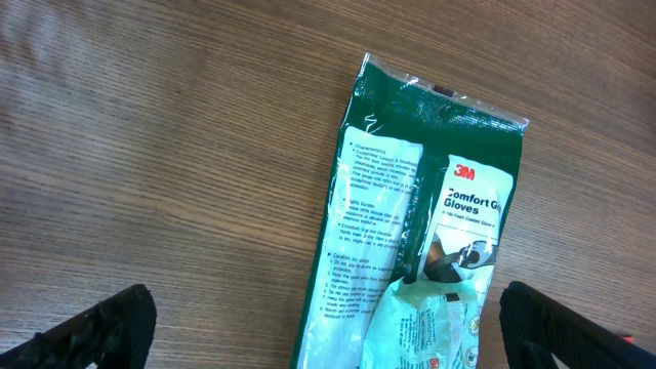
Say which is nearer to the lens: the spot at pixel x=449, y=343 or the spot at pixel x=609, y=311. The spot at pixel x=449, y=343.
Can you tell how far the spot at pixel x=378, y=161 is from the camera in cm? 20.2 cm.
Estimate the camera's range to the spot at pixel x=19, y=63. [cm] 16.7 cm.
